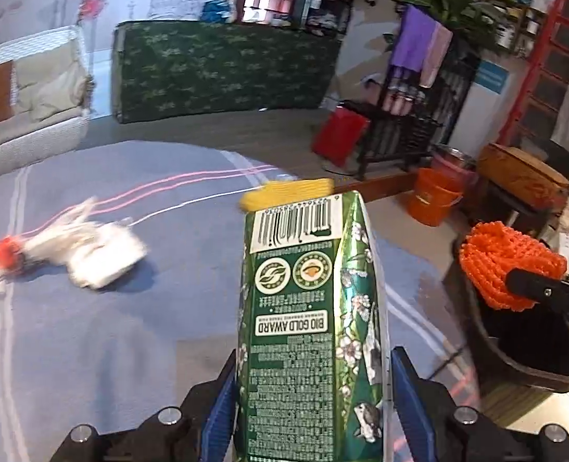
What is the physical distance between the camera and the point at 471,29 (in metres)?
1.512

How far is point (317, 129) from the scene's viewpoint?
231.0 cm

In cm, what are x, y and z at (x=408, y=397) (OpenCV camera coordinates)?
(3.4, 4.6, 7.5)

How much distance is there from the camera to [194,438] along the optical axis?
0.063 meters

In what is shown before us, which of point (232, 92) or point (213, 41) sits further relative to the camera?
point (232, 92)

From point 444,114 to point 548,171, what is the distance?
42.59 inches

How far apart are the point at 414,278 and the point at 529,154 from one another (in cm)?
164.9

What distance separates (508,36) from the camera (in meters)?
1.442

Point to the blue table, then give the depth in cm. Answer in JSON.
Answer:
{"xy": [84, 366], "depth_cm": 16.5}

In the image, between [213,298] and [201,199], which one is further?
[201,199]

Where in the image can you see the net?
(506, 267)

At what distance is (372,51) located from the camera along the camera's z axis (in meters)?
2.422

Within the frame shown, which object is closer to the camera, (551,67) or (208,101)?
(551,67)

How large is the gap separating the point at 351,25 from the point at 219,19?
1212mm

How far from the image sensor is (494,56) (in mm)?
1656

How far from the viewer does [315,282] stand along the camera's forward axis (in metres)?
0.088

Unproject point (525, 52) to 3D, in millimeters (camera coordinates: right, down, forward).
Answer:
(1499, -1262, 1402)

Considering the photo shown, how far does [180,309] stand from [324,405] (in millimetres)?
170

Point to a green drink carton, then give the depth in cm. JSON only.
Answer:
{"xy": [313, 339], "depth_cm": 8.1}

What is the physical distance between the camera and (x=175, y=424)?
0.215ft

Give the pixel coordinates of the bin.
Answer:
(527, 360)
